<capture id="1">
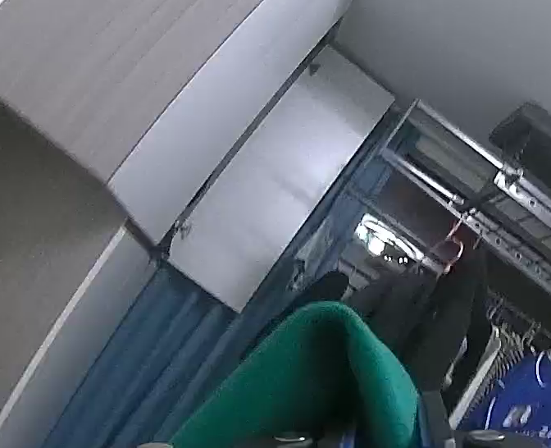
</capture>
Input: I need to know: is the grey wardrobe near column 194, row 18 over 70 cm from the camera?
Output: Yes.
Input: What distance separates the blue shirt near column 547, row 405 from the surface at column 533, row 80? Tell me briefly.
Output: Close to 110 cm.
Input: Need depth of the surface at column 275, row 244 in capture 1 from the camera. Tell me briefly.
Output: It's 240 cm away.
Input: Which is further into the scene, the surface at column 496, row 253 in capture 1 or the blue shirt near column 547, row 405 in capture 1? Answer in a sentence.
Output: The surface at column 496, row 253 in capture 1 sits farther back.
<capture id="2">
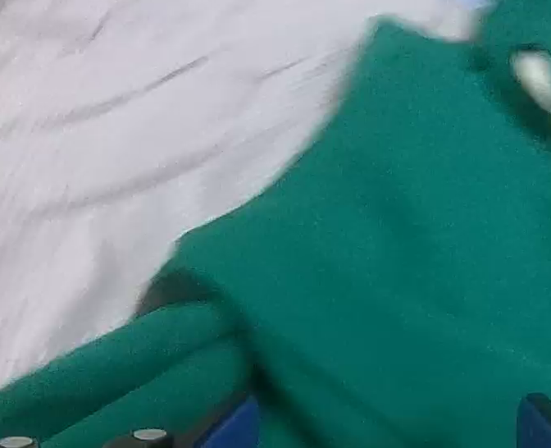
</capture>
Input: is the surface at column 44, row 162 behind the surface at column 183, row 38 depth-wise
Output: No.
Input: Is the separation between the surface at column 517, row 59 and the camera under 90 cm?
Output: Yes.
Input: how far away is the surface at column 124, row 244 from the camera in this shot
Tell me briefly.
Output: Maybe 28 cm.
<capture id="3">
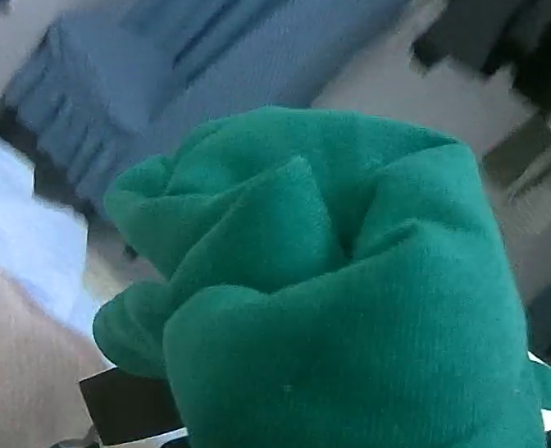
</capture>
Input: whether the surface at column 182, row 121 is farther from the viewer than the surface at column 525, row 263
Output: No.
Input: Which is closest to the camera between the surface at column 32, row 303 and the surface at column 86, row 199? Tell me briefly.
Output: It's the surface at column 32, row 303.
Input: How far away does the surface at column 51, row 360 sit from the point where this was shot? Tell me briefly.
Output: Approximately 37 cm.
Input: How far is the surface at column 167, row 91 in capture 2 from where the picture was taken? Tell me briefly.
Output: 36 cm from the camera.
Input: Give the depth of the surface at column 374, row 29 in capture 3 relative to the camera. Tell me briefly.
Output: Estimated at 132 cm.
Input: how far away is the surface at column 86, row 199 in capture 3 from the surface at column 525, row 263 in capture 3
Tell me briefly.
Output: approx 151 cm
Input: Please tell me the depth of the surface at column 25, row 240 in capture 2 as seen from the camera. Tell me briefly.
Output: Somewhere near 26 cm.
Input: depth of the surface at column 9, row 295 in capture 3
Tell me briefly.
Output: Somewhere near 41 cm.
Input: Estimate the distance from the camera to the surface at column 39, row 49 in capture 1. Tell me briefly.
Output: Its depth is about 126 cm.
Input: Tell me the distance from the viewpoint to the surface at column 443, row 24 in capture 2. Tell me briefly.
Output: Roughly 44 cm from the viewpoint.
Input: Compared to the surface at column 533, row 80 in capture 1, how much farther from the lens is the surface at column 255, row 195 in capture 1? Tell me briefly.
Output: Roughly 47 cm farther from the camera.
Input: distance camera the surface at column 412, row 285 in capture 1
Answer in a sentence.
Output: The camera is 163 cm from the surface at column 412, row 285 in capture 1.
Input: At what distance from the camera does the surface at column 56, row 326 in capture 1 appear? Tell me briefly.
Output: Somewhere near 152 cm.
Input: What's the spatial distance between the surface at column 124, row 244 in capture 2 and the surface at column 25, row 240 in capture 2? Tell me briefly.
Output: Somewhere around 5 cm.
